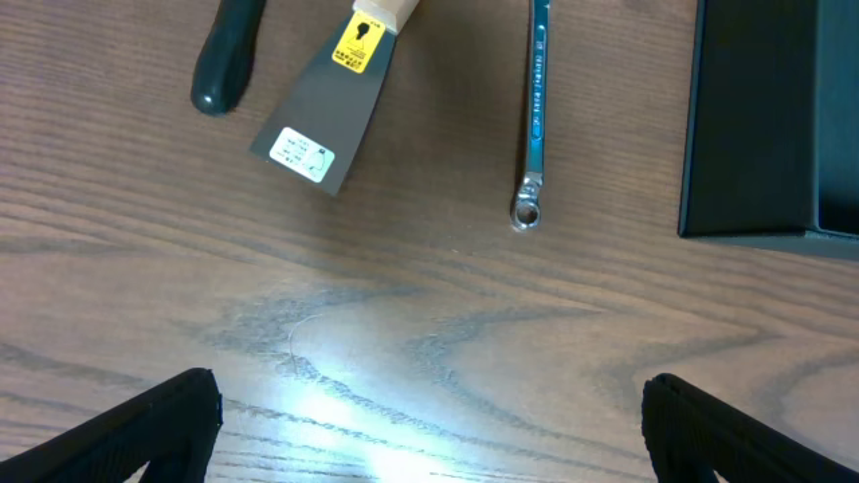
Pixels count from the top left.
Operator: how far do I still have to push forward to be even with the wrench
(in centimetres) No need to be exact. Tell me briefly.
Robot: 15 centimetres ahead.
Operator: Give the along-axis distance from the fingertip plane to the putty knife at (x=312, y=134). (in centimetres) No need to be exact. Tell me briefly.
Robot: Estimated 16 centimetres.
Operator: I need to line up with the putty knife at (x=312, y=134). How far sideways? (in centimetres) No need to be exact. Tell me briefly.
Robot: Should be 6 centimetres left.
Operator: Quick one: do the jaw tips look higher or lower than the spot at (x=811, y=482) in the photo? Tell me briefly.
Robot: In the photo, the jaw tips appear higher than the spot at (x=811, y=482).
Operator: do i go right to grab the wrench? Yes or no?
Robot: yes
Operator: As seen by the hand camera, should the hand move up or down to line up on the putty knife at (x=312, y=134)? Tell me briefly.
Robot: Up in the wrist-cam view.
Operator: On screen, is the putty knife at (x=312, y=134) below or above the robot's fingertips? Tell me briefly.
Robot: The putty knife at (x=312, y=134) appears above the robot's fingertips in the image.
